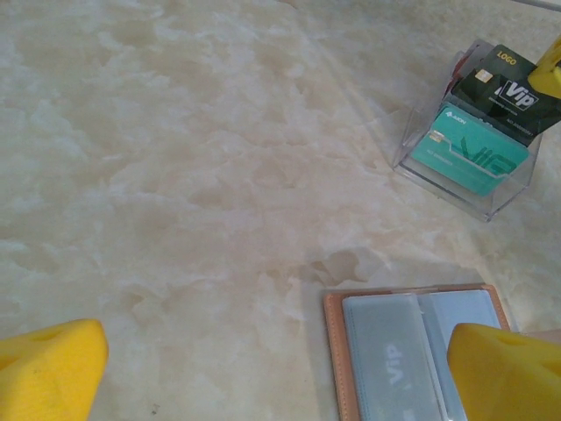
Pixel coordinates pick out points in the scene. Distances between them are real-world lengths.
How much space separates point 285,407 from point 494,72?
29.9 cm

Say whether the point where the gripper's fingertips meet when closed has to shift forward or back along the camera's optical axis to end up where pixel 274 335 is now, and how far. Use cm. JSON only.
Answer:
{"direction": "forward", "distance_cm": 14.1}

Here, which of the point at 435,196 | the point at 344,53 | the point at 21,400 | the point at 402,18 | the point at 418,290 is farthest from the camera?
the point at 402,18

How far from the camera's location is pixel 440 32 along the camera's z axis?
449 mm

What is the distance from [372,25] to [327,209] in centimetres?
26.8

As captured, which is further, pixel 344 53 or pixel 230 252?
pixel 344 53

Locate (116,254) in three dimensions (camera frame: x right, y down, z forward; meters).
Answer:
(-0.106, 0.028, 0.230)

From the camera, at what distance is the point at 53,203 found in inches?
9.19

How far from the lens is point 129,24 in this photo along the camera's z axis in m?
0.32

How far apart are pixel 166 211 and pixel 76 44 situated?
0.575ft

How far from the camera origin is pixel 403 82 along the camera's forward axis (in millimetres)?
384

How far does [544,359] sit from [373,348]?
0.18 meters

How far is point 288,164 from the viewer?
0.30m

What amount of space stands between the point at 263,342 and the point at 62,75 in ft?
0.86

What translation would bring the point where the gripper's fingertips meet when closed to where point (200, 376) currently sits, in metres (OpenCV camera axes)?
(-0.047, 0.067, 0.119)

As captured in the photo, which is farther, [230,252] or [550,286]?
[550,286]

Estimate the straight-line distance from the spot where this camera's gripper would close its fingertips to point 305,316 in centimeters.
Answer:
15.8

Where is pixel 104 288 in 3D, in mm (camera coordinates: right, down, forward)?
(-109, 48, 220)

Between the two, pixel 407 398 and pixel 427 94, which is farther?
pixel 427 94

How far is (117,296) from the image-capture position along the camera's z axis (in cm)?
22.0

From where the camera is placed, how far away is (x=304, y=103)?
331 mm

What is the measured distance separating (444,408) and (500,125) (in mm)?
236

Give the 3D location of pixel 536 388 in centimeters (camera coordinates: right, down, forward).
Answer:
(4.9, 3.3, 6.4)

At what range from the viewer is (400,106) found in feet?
1.20

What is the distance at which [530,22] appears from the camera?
20.73 inches

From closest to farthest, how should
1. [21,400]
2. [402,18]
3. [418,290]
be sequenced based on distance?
[21,400] < [418,290] < [402,18]

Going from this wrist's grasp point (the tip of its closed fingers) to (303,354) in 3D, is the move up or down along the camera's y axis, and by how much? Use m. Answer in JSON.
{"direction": "down", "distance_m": 0.062}
